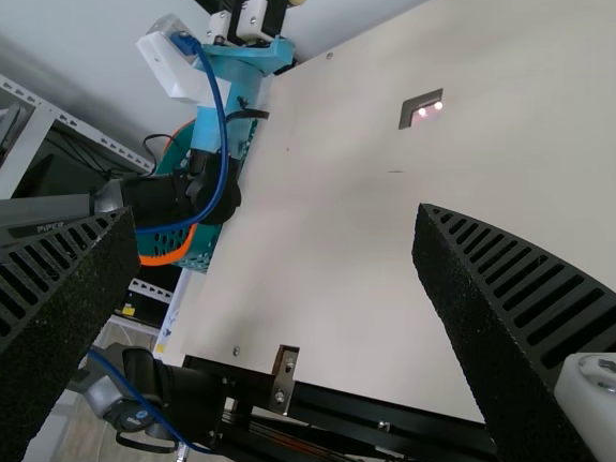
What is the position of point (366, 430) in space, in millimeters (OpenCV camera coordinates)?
(62, 211, 448)

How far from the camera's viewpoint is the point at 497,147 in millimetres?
472

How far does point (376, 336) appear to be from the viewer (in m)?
0.477

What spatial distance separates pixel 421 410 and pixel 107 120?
136.0cm

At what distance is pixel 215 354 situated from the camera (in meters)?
0.654

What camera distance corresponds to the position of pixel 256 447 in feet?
1.774

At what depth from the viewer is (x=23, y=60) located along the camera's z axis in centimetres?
116.7

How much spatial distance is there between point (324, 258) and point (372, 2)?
479mm

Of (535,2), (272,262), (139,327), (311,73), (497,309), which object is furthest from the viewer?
(139,327)

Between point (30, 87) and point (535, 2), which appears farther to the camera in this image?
point (30, 87)

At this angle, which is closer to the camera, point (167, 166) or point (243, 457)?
point (243, 457)

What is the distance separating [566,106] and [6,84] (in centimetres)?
129.1

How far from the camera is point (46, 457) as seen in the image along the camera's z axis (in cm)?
237.0

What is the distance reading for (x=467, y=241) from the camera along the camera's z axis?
0.318 feet

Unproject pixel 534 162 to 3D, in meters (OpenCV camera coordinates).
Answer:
(0.234, -0.071, 0.435)

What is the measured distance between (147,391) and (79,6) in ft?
2.885

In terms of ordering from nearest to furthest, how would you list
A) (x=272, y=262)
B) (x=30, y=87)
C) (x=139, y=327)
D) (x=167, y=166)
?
1. (x=272, y=262)
2. (x=167, y=166)
3. (x=30, y=87)
4. (x=139, y=327)

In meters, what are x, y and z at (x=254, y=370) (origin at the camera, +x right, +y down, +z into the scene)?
(-0.074, 0.192, 0.583)

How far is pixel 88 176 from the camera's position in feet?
4.363

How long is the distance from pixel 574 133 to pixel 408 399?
12.31 inches

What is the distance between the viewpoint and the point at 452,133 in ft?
1.719

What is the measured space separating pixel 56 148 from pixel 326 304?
1.180 metres

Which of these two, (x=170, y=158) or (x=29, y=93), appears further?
(x=29, y=93)
